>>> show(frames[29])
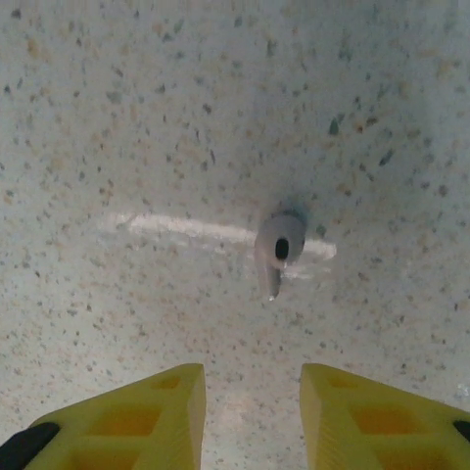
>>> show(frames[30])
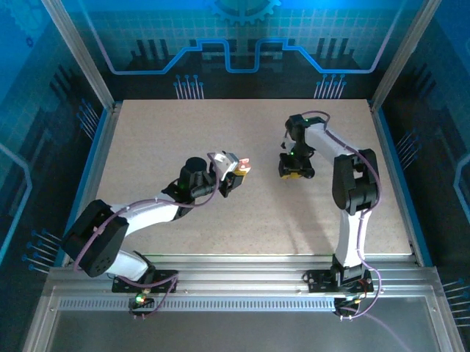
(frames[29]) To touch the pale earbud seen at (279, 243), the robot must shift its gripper 0.008 m to the right, 0.025 m up and 0.026 m forward.
